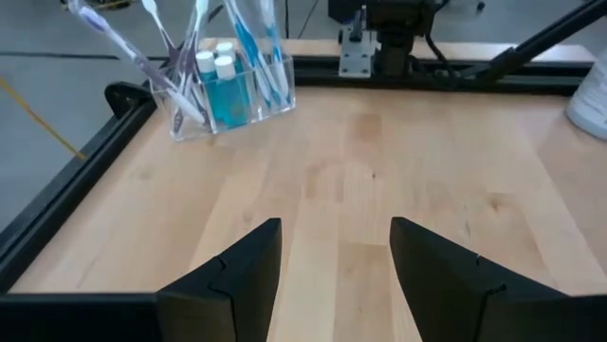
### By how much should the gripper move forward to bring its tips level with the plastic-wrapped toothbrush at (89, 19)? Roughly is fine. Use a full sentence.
The forward offset of the plastic-wrapped toothbrush at (89, 19) from the gripper's fingertips along the approach axis is 11 in.

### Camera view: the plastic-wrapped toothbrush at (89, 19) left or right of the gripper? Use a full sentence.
For alignment with the plastic-wrapped toothbrush at (89, 19), the direction of travel is left.

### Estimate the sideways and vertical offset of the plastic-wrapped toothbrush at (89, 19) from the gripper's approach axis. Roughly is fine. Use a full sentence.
It's 10 in to the left and 4 in up in the gripper's frame.

